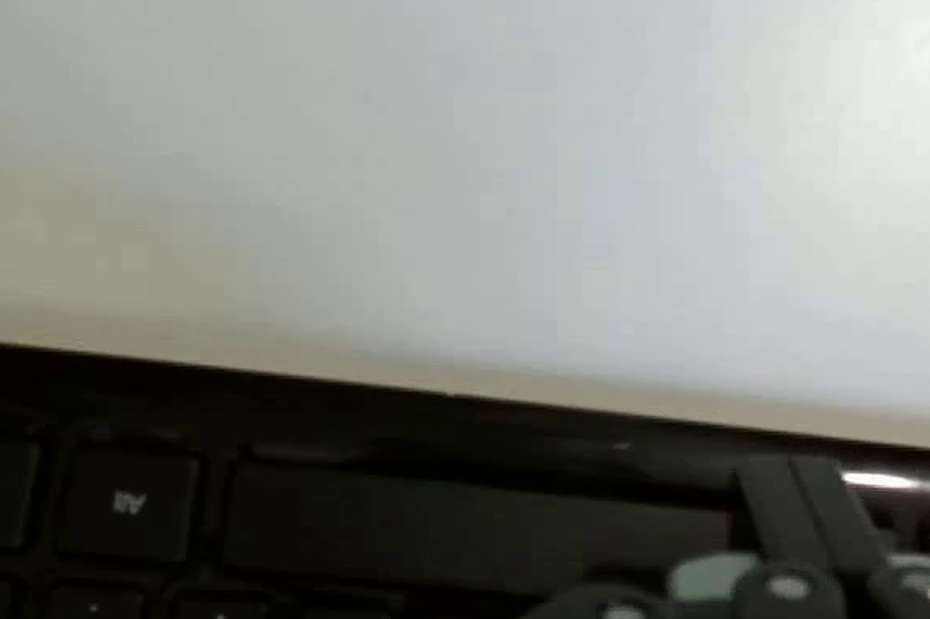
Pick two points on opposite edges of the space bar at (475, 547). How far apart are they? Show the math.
Actual size ≈ 1.7 cm
Opposite edges: (471, 590), (481, 485)
Apparent size = √((481 − 471)² + (590 − 485)²) = 105 px
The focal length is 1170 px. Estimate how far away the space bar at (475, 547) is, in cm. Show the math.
Distance from the camera = focal length × actual size / apparent size = 1170 × 1.7 / 105 = 18.9 cm
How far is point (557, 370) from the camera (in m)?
0.21
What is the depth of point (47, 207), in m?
0.20
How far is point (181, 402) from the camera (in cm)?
18.8
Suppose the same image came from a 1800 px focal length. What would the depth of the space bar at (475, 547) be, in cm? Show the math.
Distance from the camera = focal length × actual size / apparent size = 1800 × 1.7 / 105 = 29.1 cm
